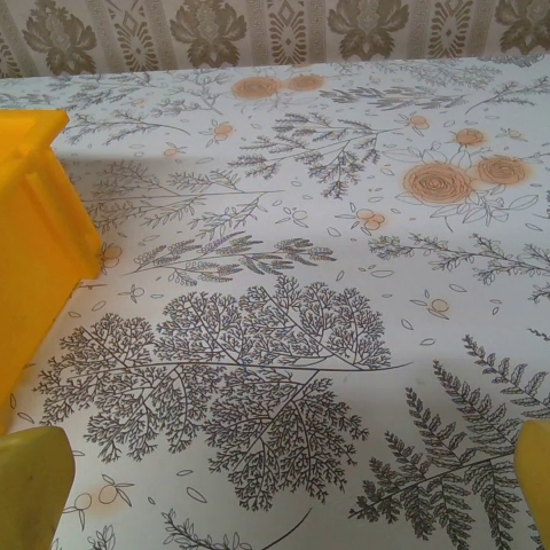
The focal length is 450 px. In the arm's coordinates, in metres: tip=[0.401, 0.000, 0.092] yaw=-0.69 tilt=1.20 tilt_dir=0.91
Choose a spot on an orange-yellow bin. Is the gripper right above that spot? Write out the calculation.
Orange-yellow bin: pixel (8, 240)
Spot straight below the gripper: (311, 539)
Offset right in the picture ~ -0.113 m
Offset up in the picture ~ 0.093 m
Picture right, in the arm's axes = (cos(yaw), sin(yaw)) = (cos(-0.69), sin(-0.69)) = (0.771, -0.637)
Picture up, in the arm's axes = (-sin(yaw), cos(yaw)) = (0.637, 0.771)
Move = offset right * picture right + offset up * picture up = -0.113 * (0.771, -0.637) + 0.093 * (0.637, 0.771) = (-0.028, 0.144) m
Target = tip + move = (0.401, 0.000) + (-0.028, 0.144) = (0.373, 0.144) m
Distance to move = sqrt((-0.028)**2 + 0.144**2) = 0.147 m
Lined up (within 0.02 m)? 0.147 >= 0.02, so no
